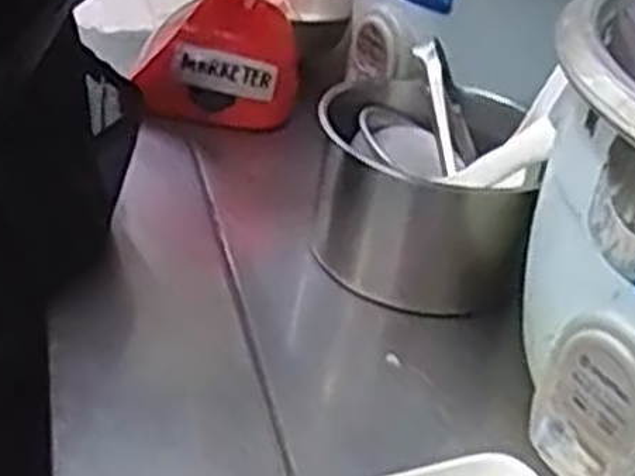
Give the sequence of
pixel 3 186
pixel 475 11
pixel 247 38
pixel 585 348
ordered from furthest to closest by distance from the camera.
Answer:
1. pixel 247 38
2. pixel 475 11
3. pixel 3 186
4. pixel 585 348

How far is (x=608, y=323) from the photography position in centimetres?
59.6

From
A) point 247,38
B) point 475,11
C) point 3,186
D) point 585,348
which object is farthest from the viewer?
point 247,38

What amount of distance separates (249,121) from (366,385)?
31.9 centimetres

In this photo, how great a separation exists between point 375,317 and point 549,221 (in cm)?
22.0

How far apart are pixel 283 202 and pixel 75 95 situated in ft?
1.114

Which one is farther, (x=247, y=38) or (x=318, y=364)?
(x=247, y=38)

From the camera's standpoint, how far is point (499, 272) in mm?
822

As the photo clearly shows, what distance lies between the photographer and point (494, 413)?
2.824 feet

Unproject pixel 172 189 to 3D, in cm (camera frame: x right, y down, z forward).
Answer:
(-12.6, -4.2, 90.7)

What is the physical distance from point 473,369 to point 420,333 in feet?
0.165

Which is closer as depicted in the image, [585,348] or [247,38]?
[585,348]

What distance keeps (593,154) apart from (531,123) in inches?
7.77

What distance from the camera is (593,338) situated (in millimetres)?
595

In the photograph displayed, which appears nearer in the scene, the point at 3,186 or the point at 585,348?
the point at 585,348

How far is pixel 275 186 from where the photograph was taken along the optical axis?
1.045 meters

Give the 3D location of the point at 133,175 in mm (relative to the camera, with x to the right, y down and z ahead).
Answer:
(-159, -54, 897)

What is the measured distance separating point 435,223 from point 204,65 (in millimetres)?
321

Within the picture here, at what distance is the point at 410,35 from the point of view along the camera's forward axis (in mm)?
938

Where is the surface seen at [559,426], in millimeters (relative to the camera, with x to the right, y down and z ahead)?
(137, 107, 626)

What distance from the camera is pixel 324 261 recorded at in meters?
0.873

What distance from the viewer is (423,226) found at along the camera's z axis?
830 millimetres

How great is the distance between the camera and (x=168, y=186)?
2.980 feet
